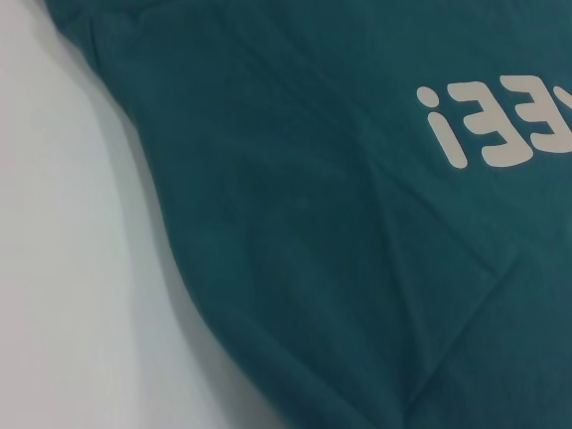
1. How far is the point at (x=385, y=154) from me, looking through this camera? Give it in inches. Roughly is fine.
11 inches
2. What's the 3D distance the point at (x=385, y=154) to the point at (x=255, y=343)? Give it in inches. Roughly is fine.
5 inches
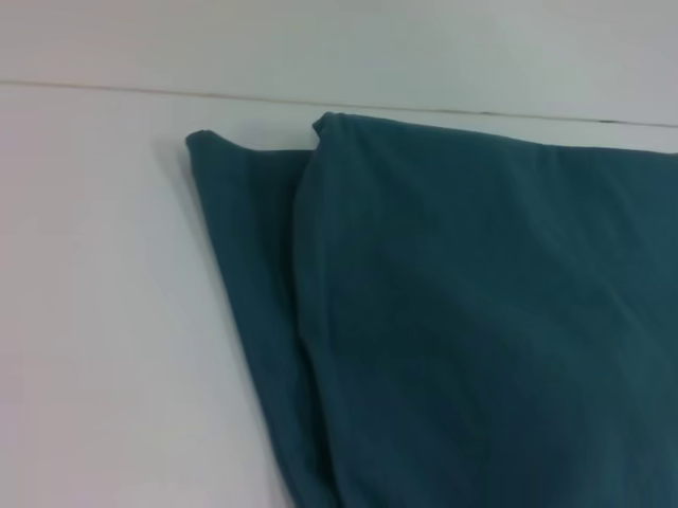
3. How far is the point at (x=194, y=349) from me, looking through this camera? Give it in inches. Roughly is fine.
9 inches
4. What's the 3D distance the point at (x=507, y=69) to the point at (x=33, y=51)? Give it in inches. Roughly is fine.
12 inches
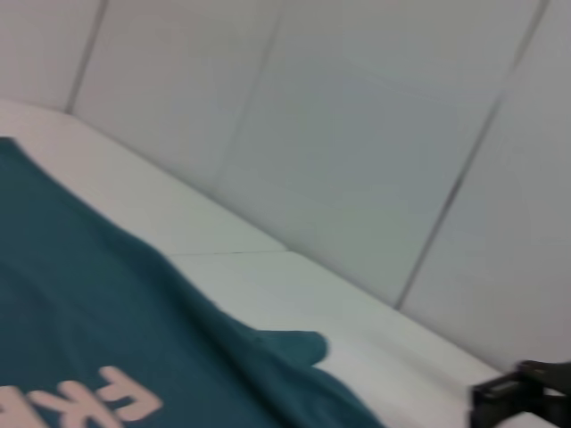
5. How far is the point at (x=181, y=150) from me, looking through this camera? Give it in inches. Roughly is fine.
40 inches
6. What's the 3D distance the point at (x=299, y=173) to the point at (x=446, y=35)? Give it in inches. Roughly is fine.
12 inches
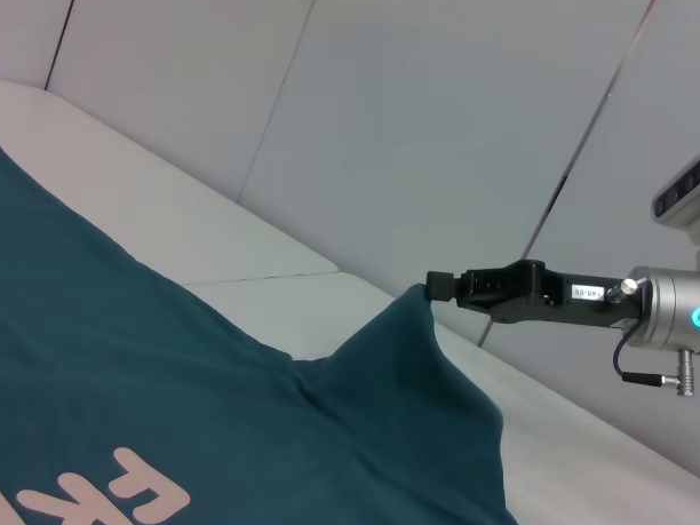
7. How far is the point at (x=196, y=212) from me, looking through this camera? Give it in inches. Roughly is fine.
33 inches
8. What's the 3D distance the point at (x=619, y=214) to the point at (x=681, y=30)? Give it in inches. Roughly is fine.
8 inches
